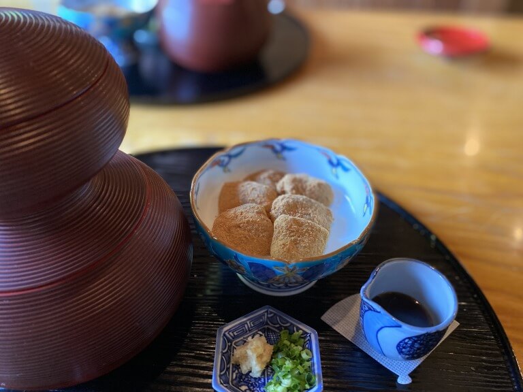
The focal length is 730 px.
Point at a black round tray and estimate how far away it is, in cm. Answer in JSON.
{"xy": [341, 359], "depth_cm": 49.7}
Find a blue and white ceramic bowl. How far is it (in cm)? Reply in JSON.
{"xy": [287, 160], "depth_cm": 60.3}
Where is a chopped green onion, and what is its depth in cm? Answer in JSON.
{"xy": [291, 365], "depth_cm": 47.3}
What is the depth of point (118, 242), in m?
0.46
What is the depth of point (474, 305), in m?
0.54
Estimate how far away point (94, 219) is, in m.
0.46
